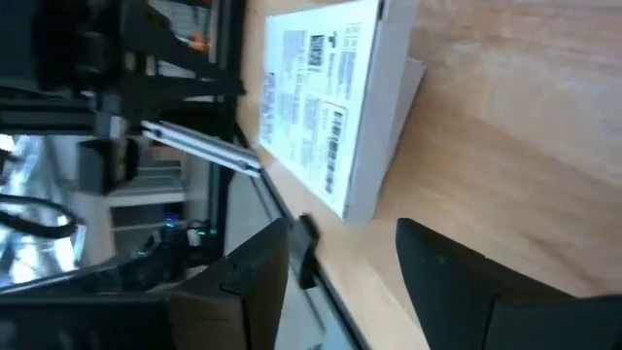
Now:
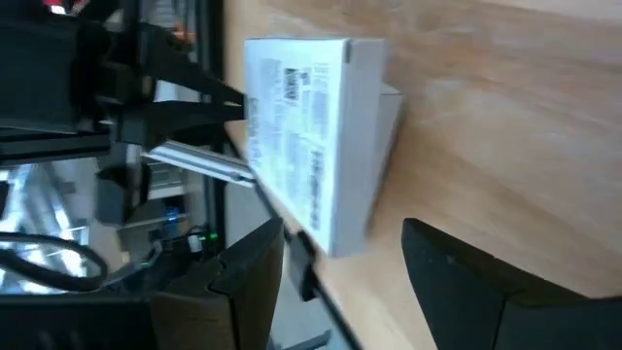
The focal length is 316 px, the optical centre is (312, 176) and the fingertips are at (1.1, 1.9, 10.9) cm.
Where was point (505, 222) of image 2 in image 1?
[519, 178]
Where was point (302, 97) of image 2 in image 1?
[328, 61]
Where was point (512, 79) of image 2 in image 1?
[528, 34]
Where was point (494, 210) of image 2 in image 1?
[508, 169]
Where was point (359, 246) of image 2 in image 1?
[370, 211]
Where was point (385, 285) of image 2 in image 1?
[387, 261]
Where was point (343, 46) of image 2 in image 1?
[378, 3]
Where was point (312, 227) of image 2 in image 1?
[325, 191]
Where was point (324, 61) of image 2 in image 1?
[356, 21]
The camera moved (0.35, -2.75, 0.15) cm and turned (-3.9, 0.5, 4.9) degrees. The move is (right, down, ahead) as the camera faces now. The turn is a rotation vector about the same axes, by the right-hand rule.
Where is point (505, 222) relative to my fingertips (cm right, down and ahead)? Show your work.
Match in image 1: (519, 178)
Lens distortion: small
Without the rotation = (519, 178) rotated by (3.9, -0.5, -4.9) degrees = (514, 139)
Disparity in y = 139 − 222 = -83 px
Pixels from centre = 139 − 176 = -37 px
Depth = (focal length × move down − pixels from centre × move ahead) / disparity = (316 × (-2.75) − (-37) × 0.15) / (-83) = (-869 − (-5.55)) / (-83) = -863.45 / (-83) = 10.4 cm
Right of the camera = (x − centre x) × depth / focal length = (505 − 312) × 10.4 / 316 = 6.4 cm
Down from the camera = (y − centre y) × depth / focal length = (222 − 176) × 10.4 / 316 = 1.5 cm
From the fingertips = (right, down, depth) − fingertips = (6.4, 1.5, 10.4) − (1.1, 1.9, 10.9) = (5.3, -0.4, -0.5) cm
Between the fingers? no
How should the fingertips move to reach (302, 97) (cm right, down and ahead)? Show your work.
Match in image 1: (328, 61)
Lens distortion: small
Without the rotation = (328, 61) rotated by (3.9, -0.5, -4.9) degrees = (315, 35)
Disparity in y = 35 − 97 = -62 px
Pixels from centre = 35 − 176 = -141 px
Depth = (focal length × move down − pixels from centre × move ahead) / disparity = (316 × (-2.75) − (-141) × 0.15) / (-62) = (-869 − (-21.15)) / (-62) = -847.85 / (-62) = 13.7 cm
Right of the camera = (x − centre x) × depth / focal length = (302 − 312) × 13.7 / 316 = -0.4 cm
Down from the camera = (y − centre y) × depth / focal length = (97 − 176) × 13.7 / 316 = -3.4 cm
From the fingertips = (right, down, depth) − fingertips = (-0.4, -3.4, 13.7) − (1.1, 1.9, 10.9) = (-1.5, -5.3, 2.8) cm
Between the fingers? no
